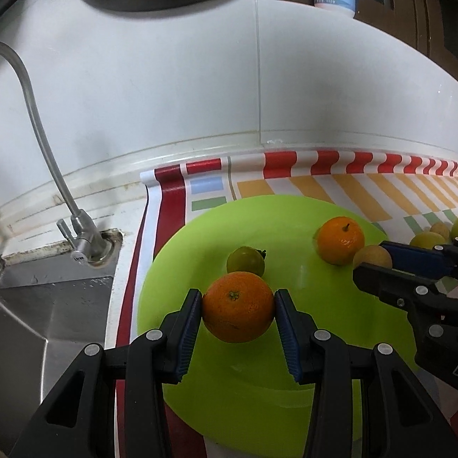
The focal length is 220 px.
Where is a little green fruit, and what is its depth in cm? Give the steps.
Pixel: (245, 258)
Opposite edges: (228, 258), (264, 262)
Apparent span = √((264 − 228)² + (262 − 258)²) = 36 px
True span ≈ 2.7 cm
Distance = focal length × true span / apparent span = 220 × 2.7 / 36 = 16.5 cm
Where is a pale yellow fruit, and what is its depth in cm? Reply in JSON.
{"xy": [376, 255], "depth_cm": 11.7}
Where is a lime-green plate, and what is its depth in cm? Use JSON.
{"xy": [239, 395], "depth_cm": 10.3}
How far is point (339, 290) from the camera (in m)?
0.16
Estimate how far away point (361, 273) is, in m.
0.12
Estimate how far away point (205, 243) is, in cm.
18.6
